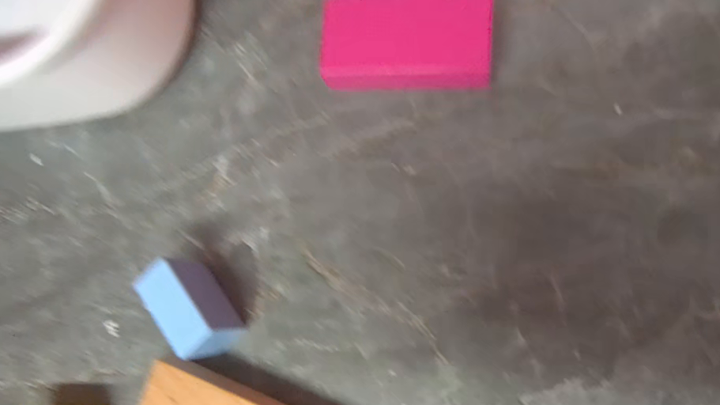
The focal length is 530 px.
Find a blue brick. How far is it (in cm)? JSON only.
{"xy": [179, 289], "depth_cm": 18.0}
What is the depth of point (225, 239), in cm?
20.9
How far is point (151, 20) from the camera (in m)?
0.183
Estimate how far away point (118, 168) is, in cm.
22.4
